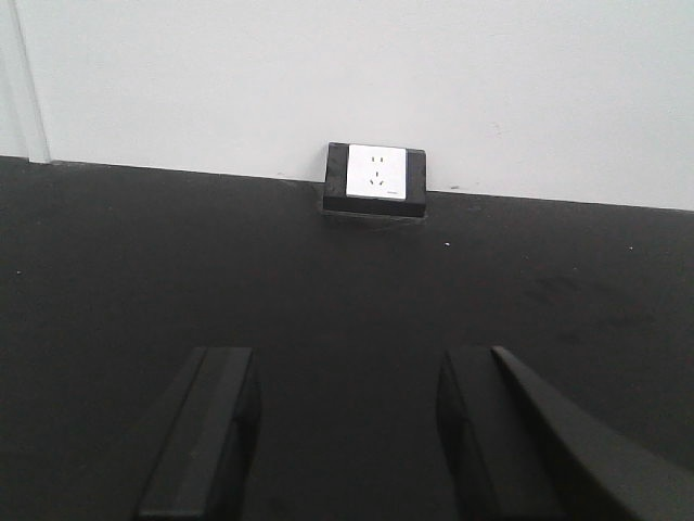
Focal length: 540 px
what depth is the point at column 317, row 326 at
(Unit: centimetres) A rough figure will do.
56
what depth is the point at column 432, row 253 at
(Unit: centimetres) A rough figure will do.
69
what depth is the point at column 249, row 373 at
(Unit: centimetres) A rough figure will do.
11
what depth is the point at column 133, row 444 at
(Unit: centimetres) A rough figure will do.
9
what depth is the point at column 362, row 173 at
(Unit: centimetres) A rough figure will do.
77
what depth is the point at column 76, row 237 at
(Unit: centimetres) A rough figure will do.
66
